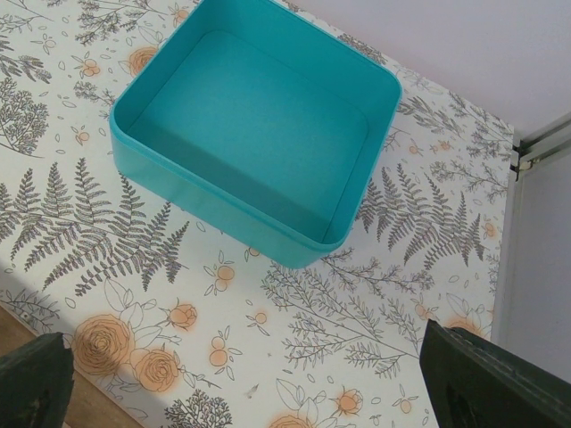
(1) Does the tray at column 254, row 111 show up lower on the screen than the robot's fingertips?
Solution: No.
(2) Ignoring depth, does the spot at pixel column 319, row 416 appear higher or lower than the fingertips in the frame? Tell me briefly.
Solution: In the frame, the spot at pixel column 319, row 416 appears lower than the fingertips.
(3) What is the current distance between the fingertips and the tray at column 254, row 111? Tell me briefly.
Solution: It's 285 millimetres.
